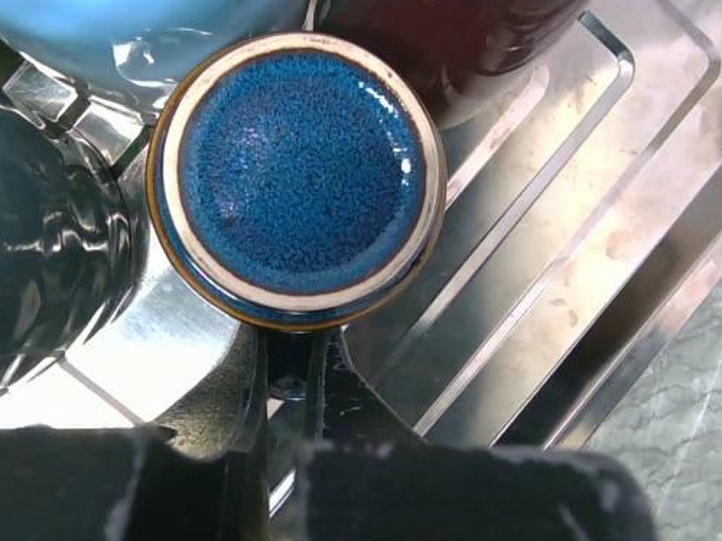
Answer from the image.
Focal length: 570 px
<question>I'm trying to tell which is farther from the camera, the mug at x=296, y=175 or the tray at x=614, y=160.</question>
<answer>the tray</answer>
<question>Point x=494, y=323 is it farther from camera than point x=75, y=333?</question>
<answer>yep</answer>
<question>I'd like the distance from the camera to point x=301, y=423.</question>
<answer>0.081 m</answer>
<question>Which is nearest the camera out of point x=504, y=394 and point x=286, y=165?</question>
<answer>point x=286, y=165</answer>
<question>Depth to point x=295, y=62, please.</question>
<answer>0.098 m</answer>
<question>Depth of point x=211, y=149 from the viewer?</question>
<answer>0.096 m</answer>
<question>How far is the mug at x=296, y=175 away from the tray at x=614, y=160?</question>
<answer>0.140 m</answer>
